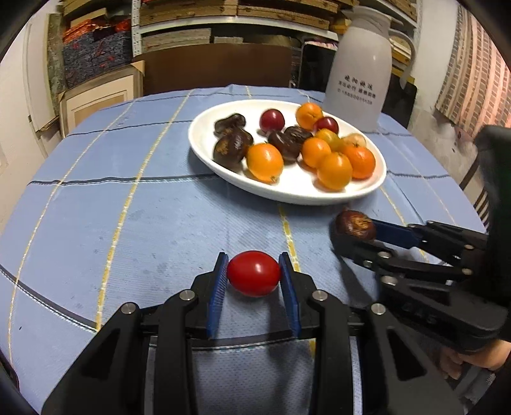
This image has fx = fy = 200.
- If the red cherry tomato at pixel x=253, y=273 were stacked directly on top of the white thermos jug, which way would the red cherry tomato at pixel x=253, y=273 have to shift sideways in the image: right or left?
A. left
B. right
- B.
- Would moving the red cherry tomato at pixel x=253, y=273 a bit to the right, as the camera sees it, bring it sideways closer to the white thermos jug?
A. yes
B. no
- A.
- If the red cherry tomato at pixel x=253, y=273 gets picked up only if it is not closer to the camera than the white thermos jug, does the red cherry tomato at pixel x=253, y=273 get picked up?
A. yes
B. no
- B.
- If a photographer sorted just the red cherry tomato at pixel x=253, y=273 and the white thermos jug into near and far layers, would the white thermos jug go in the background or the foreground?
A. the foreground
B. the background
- B.
